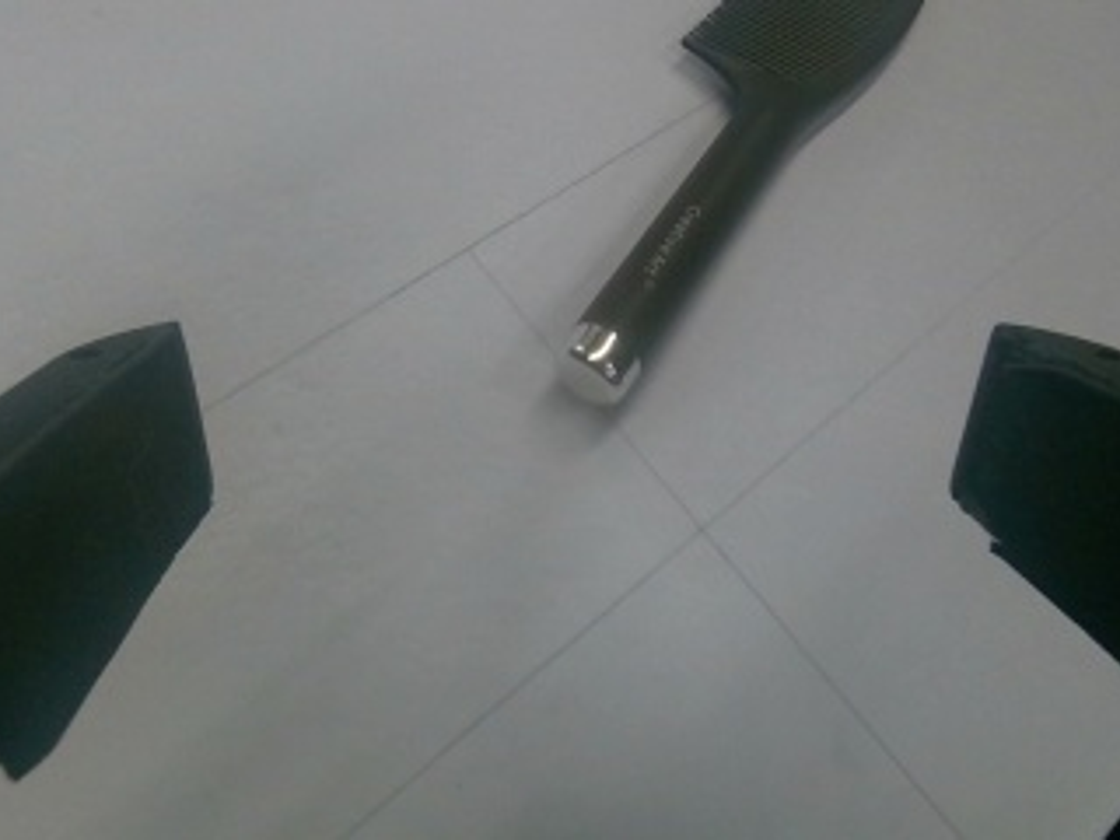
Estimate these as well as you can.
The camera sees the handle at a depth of 17.6 cm.
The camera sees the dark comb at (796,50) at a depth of 22.0 cm.
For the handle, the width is 1.5 cm.
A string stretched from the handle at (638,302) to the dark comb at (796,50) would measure 10.6 cm.
